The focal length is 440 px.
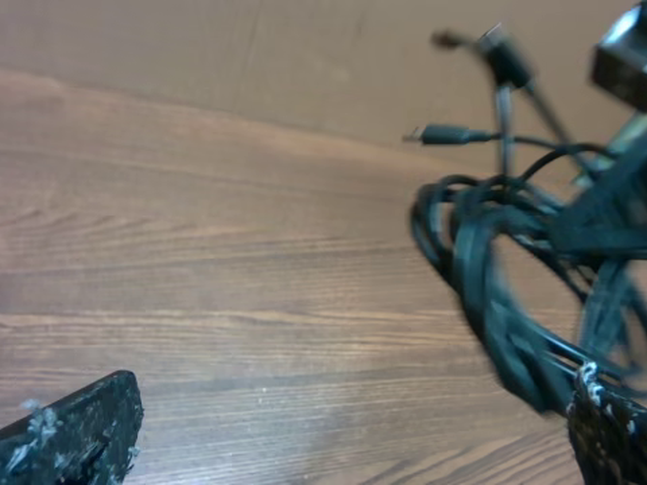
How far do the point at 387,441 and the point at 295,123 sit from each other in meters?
0.523

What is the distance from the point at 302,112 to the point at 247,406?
49.7 centimetres

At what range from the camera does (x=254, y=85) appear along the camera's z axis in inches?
26.60

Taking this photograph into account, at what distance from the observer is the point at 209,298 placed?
444 millimetres

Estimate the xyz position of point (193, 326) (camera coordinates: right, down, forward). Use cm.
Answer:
(-11.9, 7.8, 41.7)

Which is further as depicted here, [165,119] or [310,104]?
[310,104]

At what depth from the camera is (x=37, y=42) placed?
22.71 inches

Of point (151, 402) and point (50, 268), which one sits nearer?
point (151, 402)

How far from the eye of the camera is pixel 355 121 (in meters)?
0.763

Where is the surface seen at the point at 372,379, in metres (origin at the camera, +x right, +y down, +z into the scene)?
(0.050, 0.138, 0.440)

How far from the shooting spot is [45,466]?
7.2 centimetres

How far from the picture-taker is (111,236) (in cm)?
45.8

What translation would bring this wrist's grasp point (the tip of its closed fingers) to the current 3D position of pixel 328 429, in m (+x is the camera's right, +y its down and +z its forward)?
(-0.003, 0.132, 0.293)

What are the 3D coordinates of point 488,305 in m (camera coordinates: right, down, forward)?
(0.050, 0.019, 0.129)

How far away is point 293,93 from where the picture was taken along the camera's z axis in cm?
70.0

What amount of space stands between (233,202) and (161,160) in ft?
0.344

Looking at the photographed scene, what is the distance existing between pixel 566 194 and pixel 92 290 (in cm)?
97.0

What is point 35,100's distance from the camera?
1.849 feet

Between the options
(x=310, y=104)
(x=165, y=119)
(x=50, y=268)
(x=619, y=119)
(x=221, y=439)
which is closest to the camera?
(x=221, y=439)

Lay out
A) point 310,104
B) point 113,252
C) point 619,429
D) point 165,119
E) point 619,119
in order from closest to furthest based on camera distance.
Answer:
point 619,429
point 113,252
point 165,119
point 310,104
point 619,119

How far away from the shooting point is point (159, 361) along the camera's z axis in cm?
38.3

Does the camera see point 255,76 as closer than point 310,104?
Yes

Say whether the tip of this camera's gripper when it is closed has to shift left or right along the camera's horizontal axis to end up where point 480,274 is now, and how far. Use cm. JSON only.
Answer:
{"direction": "right", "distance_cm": 4.2}

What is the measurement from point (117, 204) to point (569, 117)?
33.45 inches

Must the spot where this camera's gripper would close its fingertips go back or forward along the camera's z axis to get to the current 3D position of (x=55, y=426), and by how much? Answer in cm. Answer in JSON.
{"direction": "back", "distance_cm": 2.1}

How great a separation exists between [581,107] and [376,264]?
0.622 metres

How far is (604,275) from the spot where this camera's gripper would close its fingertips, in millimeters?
153
